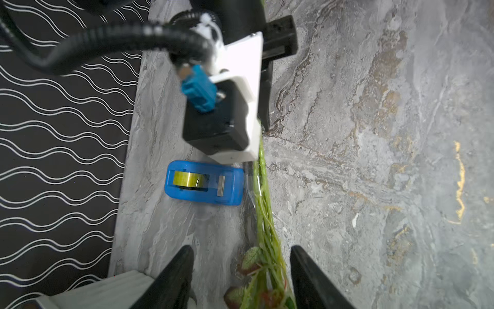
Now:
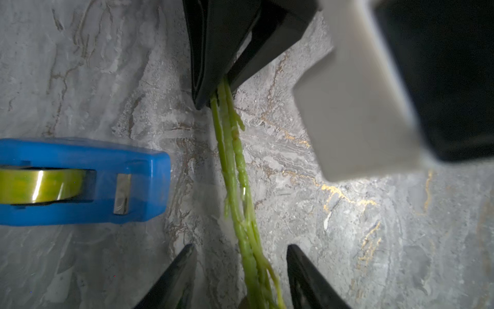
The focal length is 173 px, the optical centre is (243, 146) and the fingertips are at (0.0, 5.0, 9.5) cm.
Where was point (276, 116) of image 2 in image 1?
[309, 142]
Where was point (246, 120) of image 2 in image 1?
[289, 146]
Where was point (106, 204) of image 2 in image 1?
[213, 191]
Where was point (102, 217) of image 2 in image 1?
[211, 198]
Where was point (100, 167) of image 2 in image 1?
[210, 173]
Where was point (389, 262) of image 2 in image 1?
[423, 265]
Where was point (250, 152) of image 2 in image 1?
[292, 167]
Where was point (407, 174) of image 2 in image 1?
[433, 185]
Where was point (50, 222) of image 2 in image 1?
[190, 199]
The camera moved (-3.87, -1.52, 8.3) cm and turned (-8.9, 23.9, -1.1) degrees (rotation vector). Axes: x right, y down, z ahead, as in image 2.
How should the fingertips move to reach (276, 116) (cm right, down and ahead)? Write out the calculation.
Same point in image 1: (309, 142)
Lens distortion: small
With the camera's turn undone = (309, 142) rotated by (8.9, -23.9, 1.1) degrees = (234, 116)
Disparity in x = 234 − 276 = -42 px
Pixels from centre = 234 − 243 = -9 px
Depth = (focal length × move right − pixels from centre × move ahead) / disparity = (173 × (-3.87) − (-9) × 8.3) / (-42) = (-669.51 − (-74.7)) / (-42) = -594.81 / (-42) = 14.2 cm
Right of the camera ≈ 2.6 cm
Down from the camera ≈ -2.3 cm
Offset = (right, down, depth) − fingertips = (2.6, -2.3, 14.2) − (0.0, 5.0, 9.5) = (2.6, -7.3, 4.7) cm
Between the fingers? no
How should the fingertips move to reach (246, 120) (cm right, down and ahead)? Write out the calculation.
Same point in image 1: (289, 146)
Lens distortion: small
With the camera's turn undone = (289, 146) rotated by (8.9, -23.9, 1.1) degrees = (216, 119)
Disparity in x = 216 − 246 = -30 px
Pixels from centre = 216 − 243 = -27 px
Depth = (focal length × move right − pixels from centre × move ahead) / disparity = (173 × (-3.87) − (-27) × 8.3) / (-30) = (-669.51 − (-224.1)) / (-30) = -445.41 / (-30) = 14.8 cm
Right of the camera ≈ 0.2 cm
Down from the camera ≈ -2.1 cm
Offset = (right, down, depth) − fingertips = (0.2, -2.1, 14.8) − (0.0, 5.0, 9.5) = (0.2, -7.1, 5.3) cm
Between the fingers? no
